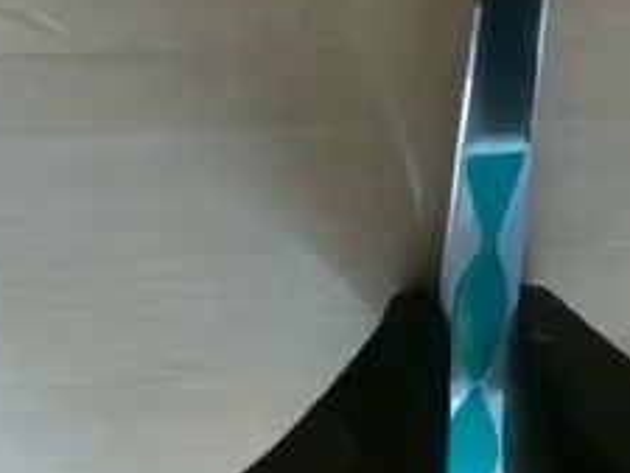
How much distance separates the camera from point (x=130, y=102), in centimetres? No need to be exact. about 8 centimetres
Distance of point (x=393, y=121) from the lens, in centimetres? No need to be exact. about 8 centimetres
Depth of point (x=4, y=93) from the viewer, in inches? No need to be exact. about 3 inches
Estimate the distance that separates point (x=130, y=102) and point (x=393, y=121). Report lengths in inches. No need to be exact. about 1 inch
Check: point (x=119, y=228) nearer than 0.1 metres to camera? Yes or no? yes
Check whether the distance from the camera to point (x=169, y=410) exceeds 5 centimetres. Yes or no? yes
